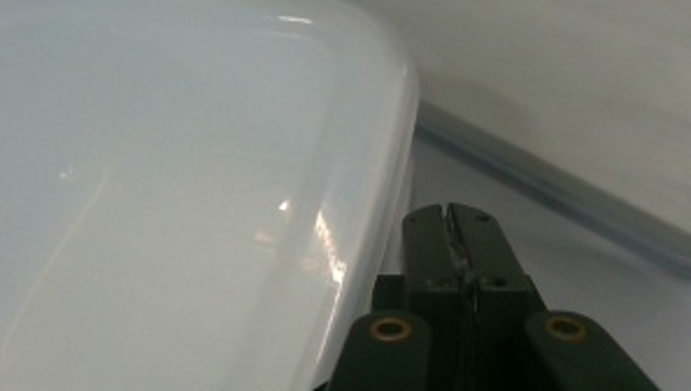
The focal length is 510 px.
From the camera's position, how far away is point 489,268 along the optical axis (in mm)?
80

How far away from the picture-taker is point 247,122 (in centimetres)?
17.6

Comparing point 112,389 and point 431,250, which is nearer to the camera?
point 431,250

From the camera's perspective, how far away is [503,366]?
0.073 meters

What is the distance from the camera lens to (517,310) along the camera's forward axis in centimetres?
7.3

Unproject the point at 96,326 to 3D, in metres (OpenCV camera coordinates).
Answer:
(-0.073, 0.039, 0.157)

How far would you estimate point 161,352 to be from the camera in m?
0.145

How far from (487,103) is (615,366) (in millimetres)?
110

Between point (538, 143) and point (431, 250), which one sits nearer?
point (431, 250)

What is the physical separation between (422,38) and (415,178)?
1.99 inches

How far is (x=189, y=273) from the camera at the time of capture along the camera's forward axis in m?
0.160

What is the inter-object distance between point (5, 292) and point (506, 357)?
0.543 feet

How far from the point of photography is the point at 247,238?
0.160 m

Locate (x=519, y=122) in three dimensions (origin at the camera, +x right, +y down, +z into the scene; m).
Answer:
(0.053, -0.022, 0.150)

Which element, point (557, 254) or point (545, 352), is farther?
point (557, 254)

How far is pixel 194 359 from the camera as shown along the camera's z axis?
14.0 cm

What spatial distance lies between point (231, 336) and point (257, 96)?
8.0 centimetres

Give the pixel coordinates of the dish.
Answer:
(129,208)
